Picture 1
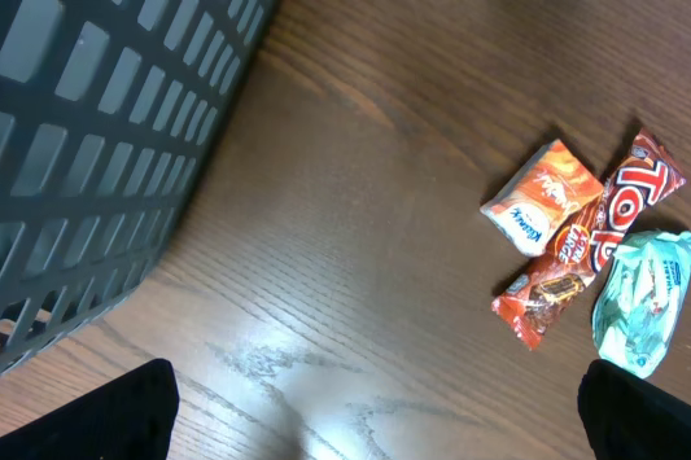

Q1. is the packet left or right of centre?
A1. Right

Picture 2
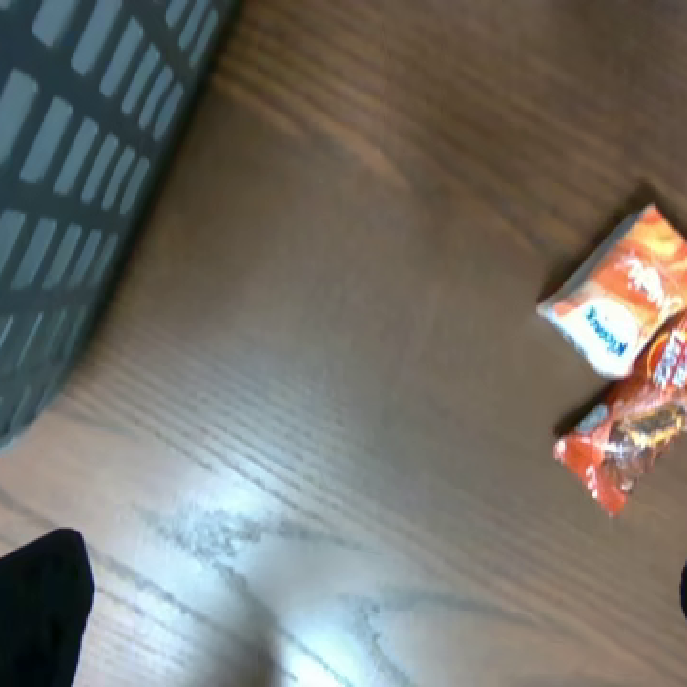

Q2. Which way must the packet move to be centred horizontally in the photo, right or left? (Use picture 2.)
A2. Left

